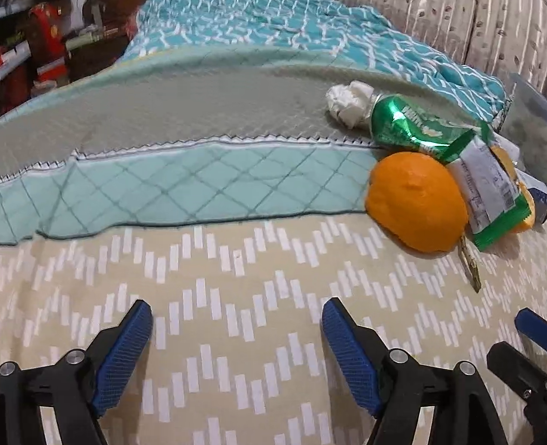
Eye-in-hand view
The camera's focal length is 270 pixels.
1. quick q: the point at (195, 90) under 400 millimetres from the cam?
Yes
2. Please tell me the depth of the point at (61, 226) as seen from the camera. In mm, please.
136 millimetres
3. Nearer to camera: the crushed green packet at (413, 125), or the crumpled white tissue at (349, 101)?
The crushed green packet
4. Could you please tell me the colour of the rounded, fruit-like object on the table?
The rounded object is orange.
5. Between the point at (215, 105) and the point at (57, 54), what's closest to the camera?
The point at (215, 105)
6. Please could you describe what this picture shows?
A gripper with dark blue and black fingers is over a surface with a beige, teal and grey patterned covering, with a rounded orange object, green and white items and a crumpled white piece grouped towards the upper right.
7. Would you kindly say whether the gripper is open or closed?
It is open.
